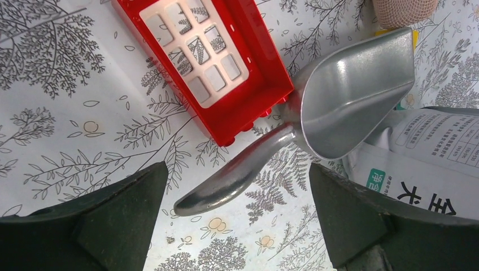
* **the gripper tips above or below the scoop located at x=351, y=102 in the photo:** below
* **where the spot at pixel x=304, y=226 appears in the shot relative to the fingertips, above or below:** below
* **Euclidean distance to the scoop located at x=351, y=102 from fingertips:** 14.9 centimetres
